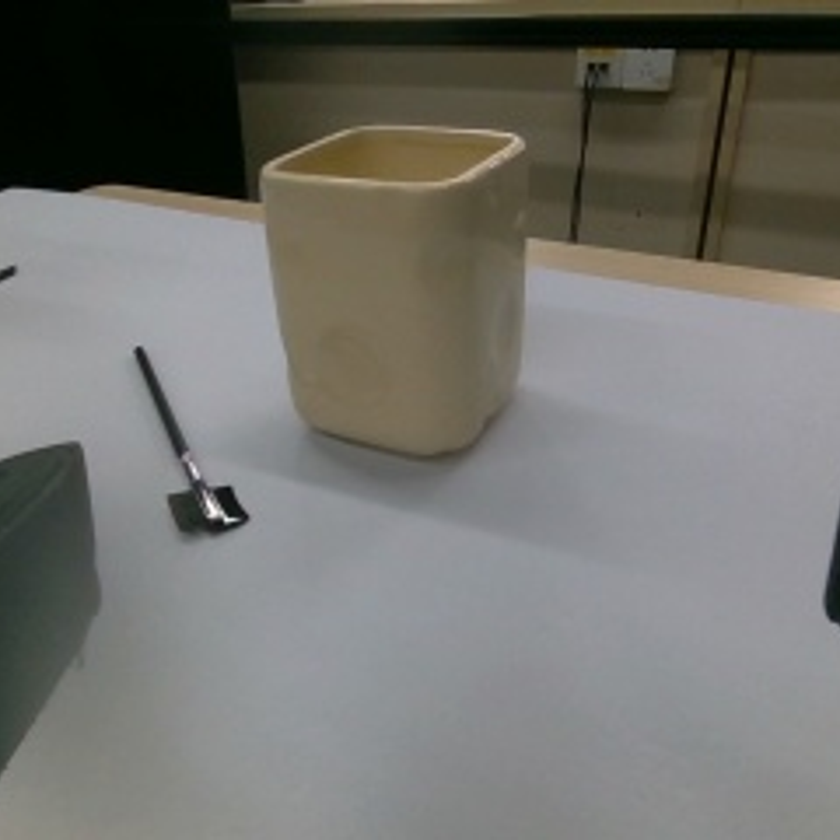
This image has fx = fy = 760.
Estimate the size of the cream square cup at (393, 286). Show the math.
Physical size ≈ 13.3 cm
Edge pixels: (393, 127), (393, 449)
Apparent size = 449 − 127 = 322 px
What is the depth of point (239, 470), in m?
0.302
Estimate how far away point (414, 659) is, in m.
0.218
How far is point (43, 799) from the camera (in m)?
0.188
